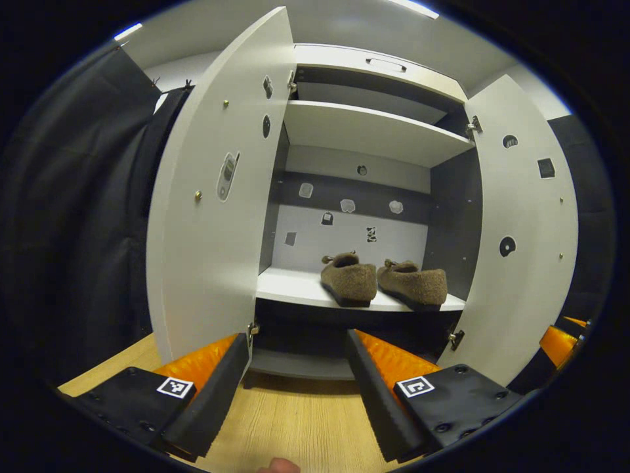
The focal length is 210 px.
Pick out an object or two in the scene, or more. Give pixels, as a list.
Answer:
- wood-grain floor (285, 421)

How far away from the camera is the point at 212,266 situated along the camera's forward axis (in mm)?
172

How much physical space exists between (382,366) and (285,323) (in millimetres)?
599

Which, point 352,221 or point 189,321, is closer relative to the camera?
point 189,321

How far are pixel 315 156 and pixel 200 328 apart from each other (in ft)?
1.961

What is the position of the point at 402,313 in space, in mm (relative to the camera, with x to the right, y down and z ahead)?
(308, 294, 637)

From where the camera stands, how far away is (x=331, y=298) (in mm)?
372

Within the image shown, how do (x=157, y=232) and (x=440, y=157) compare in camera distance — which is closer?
(x=157, y=232)

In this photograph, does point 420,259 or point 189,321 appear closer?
point 189,321

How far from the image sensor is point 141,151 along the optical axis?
2.167 ft

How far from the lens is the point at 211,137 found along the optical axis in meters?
0.128

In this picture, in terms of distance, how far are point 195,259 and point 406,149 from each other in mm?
596

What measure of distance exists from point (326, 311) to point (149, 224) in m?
0.630

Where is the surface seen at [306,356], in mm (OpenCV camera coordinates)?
(-14, 344, 453)

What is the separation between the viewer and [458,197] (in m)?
0.458

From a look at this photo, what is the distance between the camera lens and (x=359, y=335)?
136 millimetres

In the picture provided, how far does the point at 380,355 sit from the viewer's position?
0.347 ft

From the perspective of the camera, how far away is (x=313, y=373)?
38.0cm
